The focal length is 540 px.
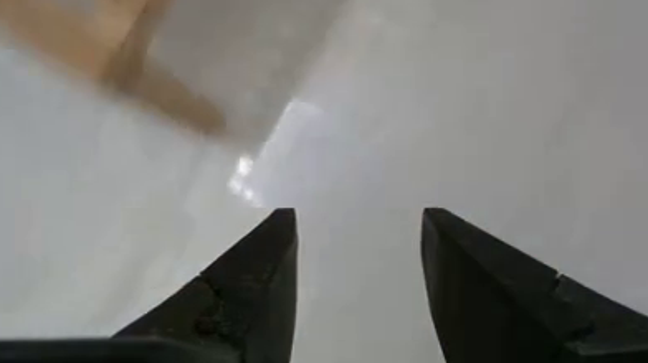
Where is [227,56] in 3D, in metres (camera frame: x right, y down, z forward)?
(-0.070, -0.090, 0.378)

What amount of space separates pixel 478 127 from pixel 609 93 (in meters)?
0.092

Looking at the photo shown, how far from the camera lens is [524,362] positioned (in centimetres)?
6.8

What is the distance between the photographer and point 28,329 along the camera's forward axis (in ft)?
1.219

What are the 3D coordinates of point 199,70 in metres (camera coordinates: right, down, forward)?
(-0.090, -0.080, 0.378)

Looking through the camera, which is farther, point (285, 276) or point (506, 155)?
point (506, 155)

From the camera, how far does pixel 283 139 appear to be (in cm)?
37.2

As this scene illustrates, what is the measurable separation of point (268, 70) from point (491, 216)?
0.603ft

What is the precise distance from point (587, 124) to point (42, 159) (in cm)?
38.3

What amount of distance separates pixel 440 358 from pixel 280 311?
30.6 cm

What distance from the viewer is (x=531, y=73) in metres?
0.368

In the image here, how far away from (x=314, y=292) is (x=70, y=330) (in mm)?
171

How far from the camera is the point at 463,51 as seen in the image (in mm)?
371

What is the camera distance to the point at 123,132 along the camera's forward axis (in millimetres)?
376

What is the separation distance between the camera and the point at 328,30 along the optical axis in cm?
37.5

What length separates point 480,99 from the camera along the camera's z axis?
14.52 inches

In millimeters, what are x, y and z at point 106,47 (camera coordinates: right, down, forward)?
(-86, -53, 204)

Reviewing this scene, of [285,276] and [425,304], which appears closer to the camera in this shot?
[285,276]

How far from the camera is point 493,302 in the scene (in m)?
0.075

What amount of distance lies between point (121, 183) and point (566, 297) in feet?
1.151
